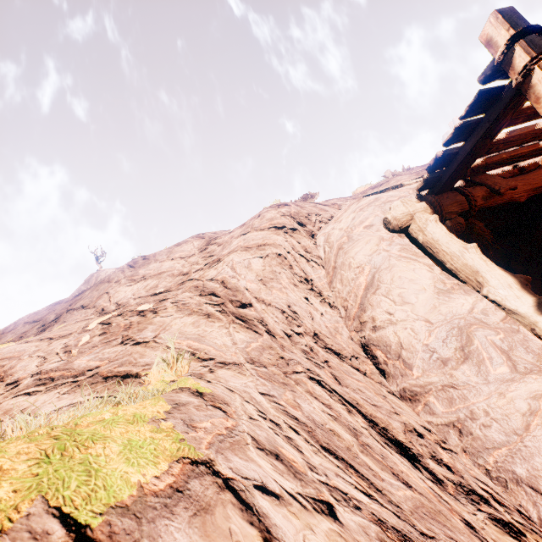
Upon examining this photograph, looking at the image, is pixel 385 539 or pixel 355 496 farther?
pixel 355 496

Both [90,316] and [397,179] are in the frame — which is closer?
[90,316]

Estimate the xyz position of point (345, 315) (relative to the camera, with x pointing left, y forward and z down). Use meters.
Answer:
(-1.10, 4.02, 0.66)

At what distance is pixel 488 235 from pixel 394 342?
264 centimetres

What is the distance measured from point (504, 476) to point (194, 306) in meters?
3.61

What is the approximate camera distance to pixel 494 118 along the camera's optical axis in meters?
3.12

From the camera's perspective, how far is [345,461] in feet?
4.87

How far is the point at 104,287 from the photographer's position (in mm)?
7719

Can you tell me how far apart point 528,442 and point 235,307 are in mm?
3190

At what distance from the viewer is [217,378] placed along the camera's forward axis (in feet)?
6.99

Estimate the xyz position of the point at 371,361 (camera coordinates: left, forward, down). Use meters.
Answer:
(-1.28, 3.45, 1.15)

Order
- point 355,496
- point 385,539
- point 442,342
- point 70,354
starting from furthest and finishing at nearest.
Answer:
point 70,354 → point 442,342 → point 355,496 → point 385,539

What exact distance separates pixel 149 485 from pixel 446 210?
495cm

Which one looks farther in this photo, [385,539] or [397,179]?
[397,179]

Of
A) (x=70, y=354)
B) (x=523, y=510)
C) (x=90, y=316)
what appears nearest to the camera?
(x=523, y=510)

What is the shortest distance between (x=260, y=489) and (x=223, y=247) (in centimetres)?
585

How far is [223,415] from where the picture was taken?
52.2 inches

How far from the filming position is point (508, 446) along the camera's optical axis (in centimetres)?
217

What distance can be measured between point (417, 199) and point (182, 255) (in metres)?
5.96

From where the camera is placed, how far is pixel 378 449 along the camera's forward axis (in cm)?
189

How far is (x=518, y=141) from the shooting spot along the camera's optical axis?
12.8 ft

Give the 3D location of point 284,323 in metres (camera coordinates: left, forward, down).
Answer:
(-0.19, 3.76, 0.72)

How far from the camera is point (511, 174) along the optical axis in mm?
4668
